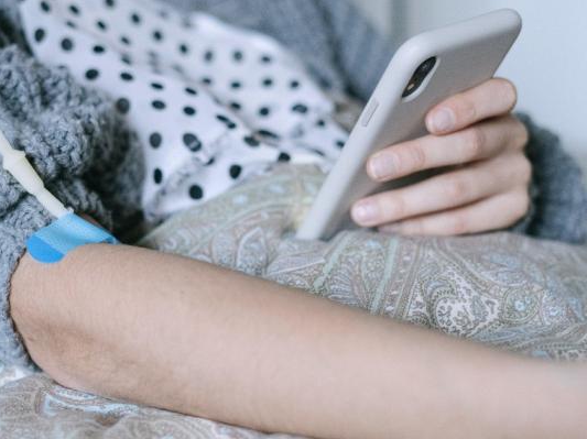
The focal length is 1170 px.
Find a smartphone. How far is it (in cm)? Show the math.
Position in the image: (409, 108)
Opposite edges: (296, 236), (506, 9)
Apparent size = sqrt((506 - 296)**2 + (236 - 9)**2) = 309 px
Actual size ~ 16.0 cm
Depth = focal length * actual size / apparent size = 1170 * 16.0 / 309 = 60.6 cm
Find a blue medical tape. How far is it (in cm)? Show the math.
Position in the image: (65, 238)
Opposite edges: (26, 248), (107, 231)
Apparent size = sqrt((107 - 26)**2 + (248 - 231)**2) = 83 px
Actual size ~ 3.9 cm
Depth = focal length * actual size / apparent size = 1170 * 3.9 / 83 = 55.0 cm
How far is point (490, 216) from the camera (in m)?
0.70
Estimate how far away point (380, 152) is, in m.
0.63
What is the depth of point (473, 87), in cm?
65.3
